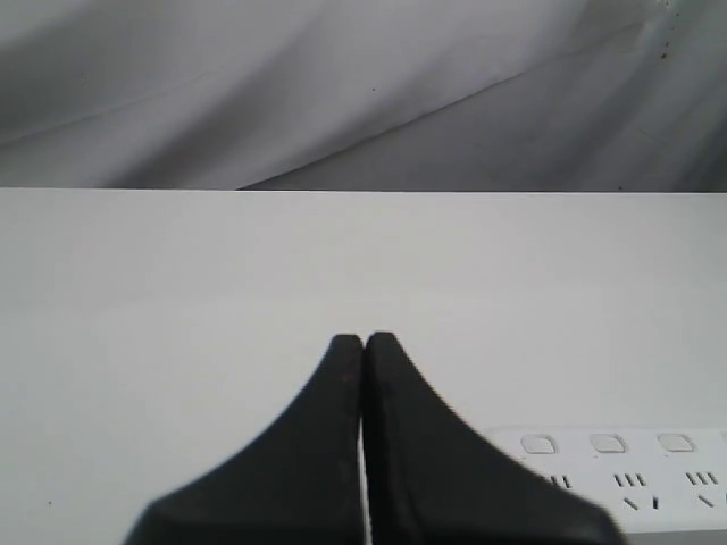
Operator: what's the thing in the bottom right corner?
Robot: a white power strip
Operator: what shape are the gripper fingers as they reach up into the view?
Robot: tapered, narrowing toward the tips
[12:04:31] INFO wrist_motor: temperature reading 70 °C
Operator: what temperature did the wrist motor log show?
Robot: the log shows the wrist motor at 70 °C.
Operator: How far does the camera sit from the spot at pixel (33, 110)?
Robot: approximately 0.81 meters
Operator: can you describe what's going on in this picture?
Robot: a dark two-fingered gripper reaches in from the bottom over a mostly bare white tabletop. a white power strip is partly in view at the lower right, and a wrinkled grey sheet hangs behind the table.
